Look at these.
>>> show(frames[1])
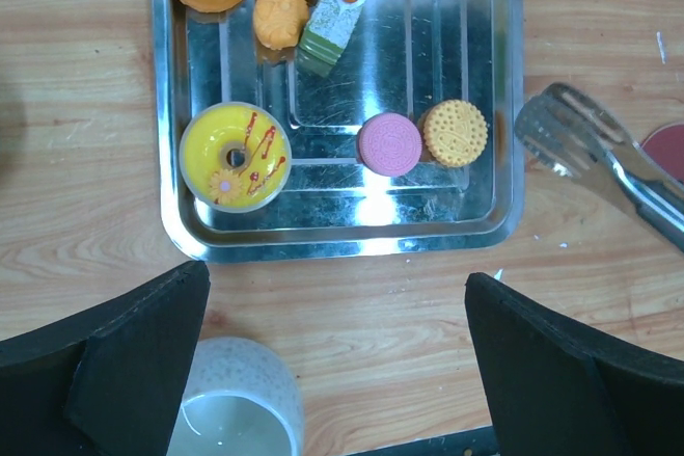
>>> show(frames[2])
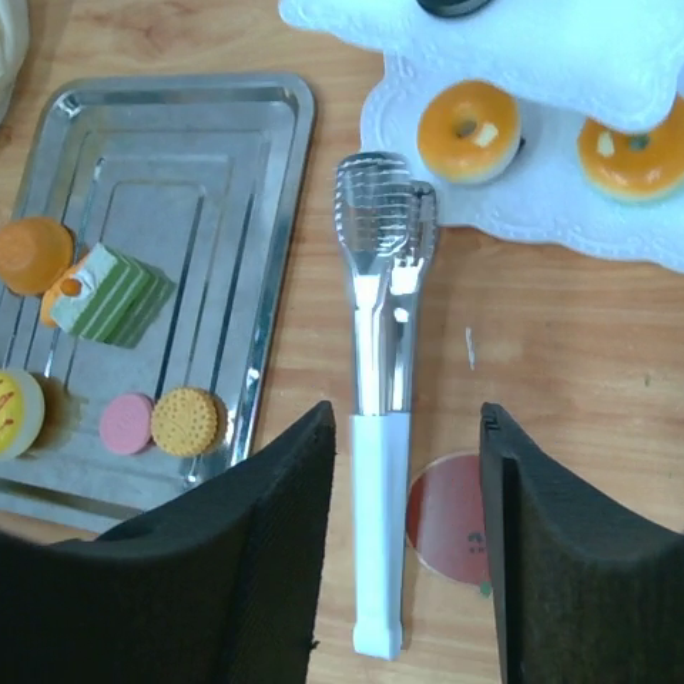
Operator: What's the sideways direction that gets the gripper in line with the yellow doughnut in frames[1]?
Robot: left
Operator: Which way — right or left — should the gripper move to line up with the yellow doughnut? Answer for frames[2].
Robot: right
